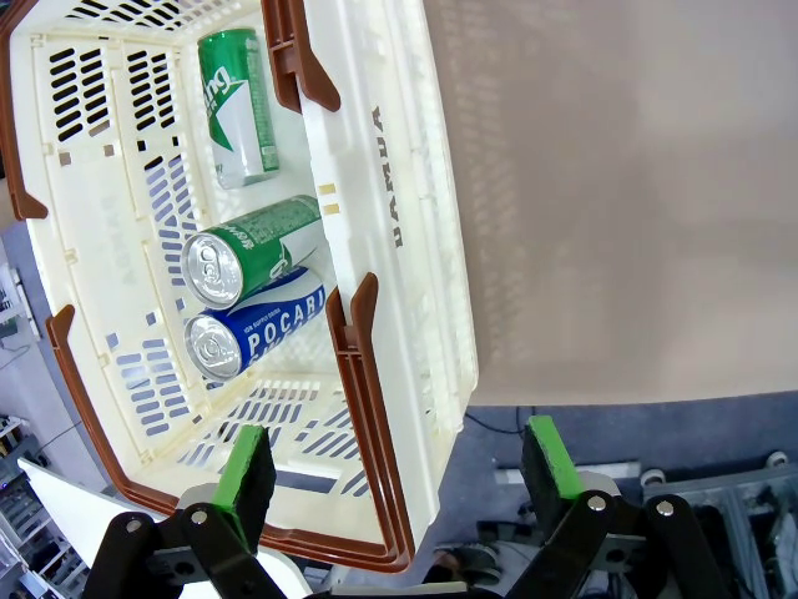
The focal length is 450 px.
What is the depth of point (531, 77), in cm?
28.8
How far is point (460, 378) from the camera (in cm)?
34.1
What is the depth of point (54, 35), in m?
0.223
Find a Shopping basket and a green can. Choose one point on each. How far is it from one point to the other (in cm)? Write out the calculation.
Shopping basket: at (362, 398), depth ~ 18.0 cm
Green can: at (242, 255), depth ~ 26.9 cm
Offset in the image plane ~ 10.7 cm
Depth offset = 26.9 - 18.0 = 8.9 cm
Total distance = sqrt(offset in the image plane**2 + depth offset**2) = sqrt(10.7**2 + 8.9**2) = 13.9 cm
